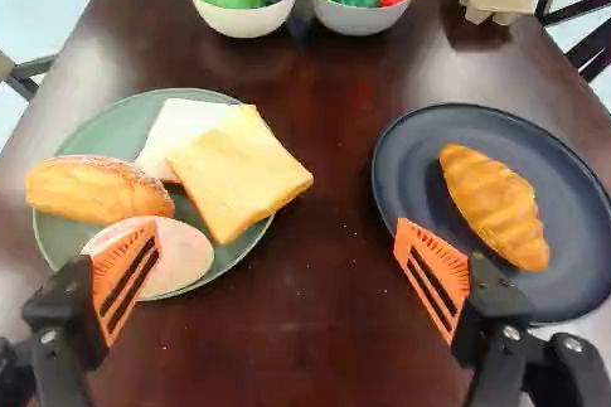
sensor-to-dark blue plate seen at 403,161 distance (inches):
13.8
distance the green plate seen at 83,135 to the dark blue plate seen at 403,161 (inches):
14.9
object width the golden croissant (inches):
2.8
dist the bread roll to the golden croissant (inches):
14.5
